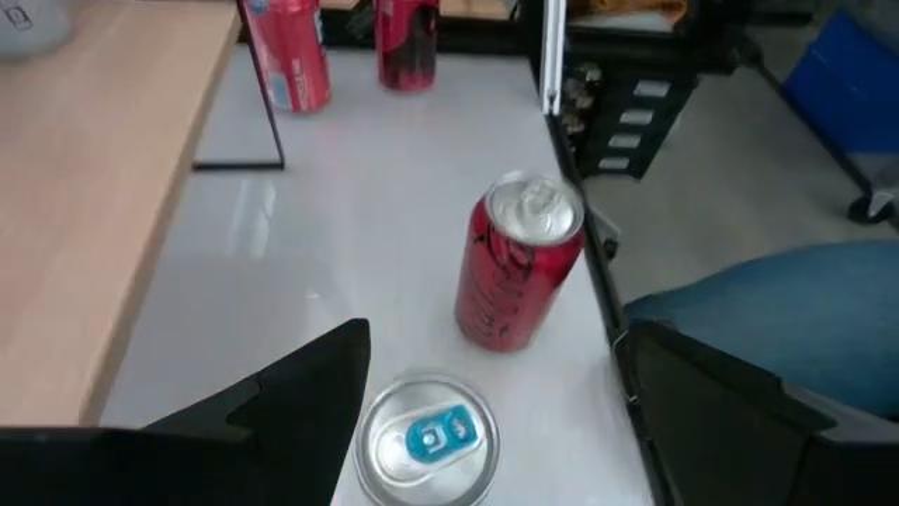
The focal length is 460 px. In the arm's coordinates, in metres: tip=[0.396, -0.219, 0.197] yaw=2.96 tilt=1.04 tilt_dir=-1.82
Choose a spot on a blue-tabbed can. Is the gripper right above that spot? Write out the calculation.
Blue-tabbed can: pixel (426, 436)
Where the gripper would land: (460, 427)
Gap right in the image ≈ -0.012 m
Gap up in the image ≈ -0.003 m
Image right, in the arm's axes = (cos(yaw), sin(yaw)) = (cos(2.96), sin(2.96)) = (-0.984, 0.181)
Image up, in the arm's axes = (-sin(yaw), cos(yaw)) = (-0.181, -0.984)
Move = gap right × image right + gap up × image up = -0.012 × (-0.984, 0.181) + (-0.003) × (-0.181, -0.984) = (0.012, 0.001) m
Goal = tip + move = (0.396, -0.219) + (0.012, 0.001) = (0.408, -0.218) m
Distance to move = √(0.012² + 0.001²) = 0.012 m
Lined up (within 0.02 m)? 0.012 < 0.02, so yes
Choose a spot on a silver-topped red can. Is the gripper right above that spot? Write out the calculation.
Silver-topped red can: pixel (516, 279)
Where the gripper would land: (460, 427)
Gap right in the image ≈ 0.035 m
Gap up in the image ≈ 0.093 m
Image right, in the arm's axes = (cos(yaw), sin(yaw)) = (cos(2.96), sin(2.96)) = (-0.984, 0.181)
Image up, in the arm's axes = (-sin(yaw), cos(yaw)) = (-0.181, -0.984)
Move = gap right × image right + gap up × image up = 0.035 × (-0.984, 0.181) + 0.093 × (-0.181, -0.984) = (-0.051, -0.085) m
Goal = tip + move = (0.396, -0.219) + (-0.051, -0.085) = (0.345, -0.304) m
Distance to move = √((-0.051)² + (-0.085)²) = 0.099 m
Lined up (within 0.02 m)? 0.099 ≥ 0.02, so no
